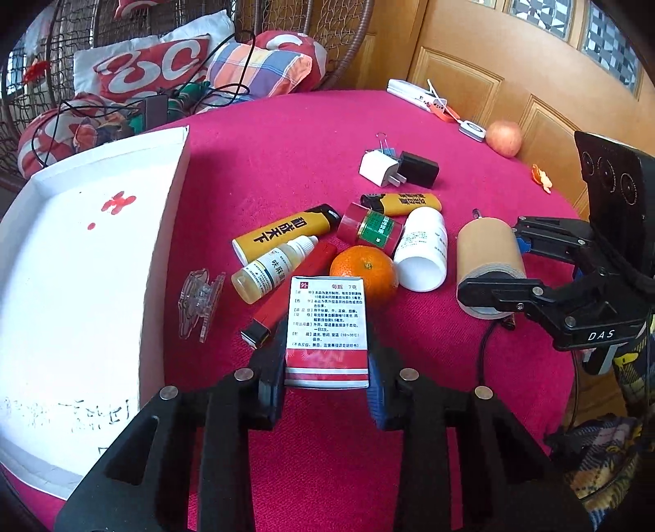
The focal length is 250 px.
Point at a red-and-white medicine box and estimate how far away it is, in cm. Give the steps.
Pixel: (326, 327)
Opposite edges: (286, 333), (366, 333)
Apparent size = 366 - 286 = 80 px
Real size ~ 3.1 cm
Distance = focal length * real size / apparent size = 250 * 3.1 / 80 = 9.7 cm
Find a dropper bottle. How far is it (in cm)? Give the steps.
Pixel: (274, 268)
Opposite edges: (267, 252), (286, 277)
Apparent size = sqrt((286 - 267)**2 + (277 - 252)**2) = 31 px
Real size ~ 1.8 cm
Distance = focal length * real size / apparent size = 250 * 1.8 / 31 = 14.5 cm
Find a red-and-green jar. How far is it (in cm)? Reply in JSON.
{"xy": [368, 226], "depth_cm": 16.3}
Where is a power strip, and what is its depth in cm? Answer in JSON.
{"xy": [417, 96], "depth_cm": 46.8}
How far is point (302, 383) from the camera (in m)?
0.09
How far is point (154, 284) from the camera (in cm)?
11.3
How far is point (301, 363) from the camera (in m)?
0.09
